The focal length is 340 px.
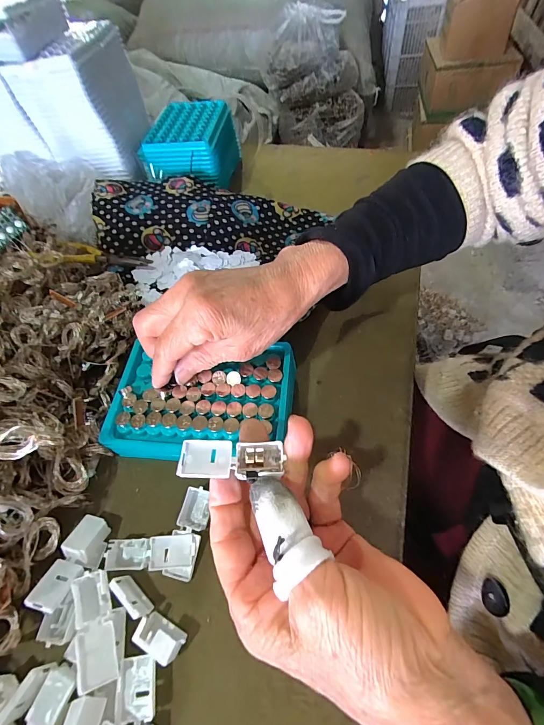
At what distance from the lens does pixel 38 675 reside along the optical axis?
187 mm

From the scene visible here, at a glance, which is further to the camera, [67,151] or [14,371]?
[67,151]

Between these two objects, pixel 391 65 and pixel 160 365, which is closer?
pixel 160 365

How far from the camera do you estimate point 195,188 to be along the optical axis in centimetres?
40.1

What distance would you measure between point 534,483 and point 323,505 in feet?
0.36

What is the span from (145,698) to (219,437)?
0.475ft

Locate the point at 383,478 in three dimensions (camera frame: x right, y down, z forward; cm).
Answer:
(8.0, 8.4, 24.7)

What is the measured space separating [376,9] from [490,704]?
2.85 meters

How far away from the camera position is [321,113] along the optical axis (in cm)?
137.5

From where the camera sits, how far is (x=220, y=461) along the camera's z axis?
18.7 centimetres

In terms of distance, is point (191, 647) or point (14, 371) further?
point (14, 371)

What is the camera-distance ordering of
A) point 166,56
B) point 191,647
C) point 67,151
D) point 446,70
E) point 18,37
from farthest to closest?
point 166,56, point 446,70, point 67,151, point 18,37, point 191,647

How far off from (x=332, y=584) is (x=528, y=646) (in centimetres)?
16.1

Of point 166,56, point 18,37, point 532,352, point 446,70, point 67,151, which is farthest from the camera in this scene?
point 166,56

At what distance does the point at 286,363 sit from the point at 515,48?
5.766ft

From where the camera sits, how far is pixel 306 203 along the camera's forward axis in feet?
1.62

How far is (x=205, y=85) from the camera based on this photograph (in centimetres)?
161.7

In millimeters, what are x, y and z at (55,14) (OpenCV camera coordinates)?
(-223, -359, 355)

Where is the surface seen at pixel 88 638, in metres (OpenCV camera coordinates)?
(-0.105, 0.157, 0.196)

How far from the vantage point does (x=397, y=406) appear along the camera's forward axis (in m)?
0.28

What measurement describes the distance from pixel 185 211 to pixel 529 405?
364 mm

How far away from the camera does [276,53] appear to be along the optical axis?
4.226 ft

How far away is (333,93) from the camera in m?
1.37
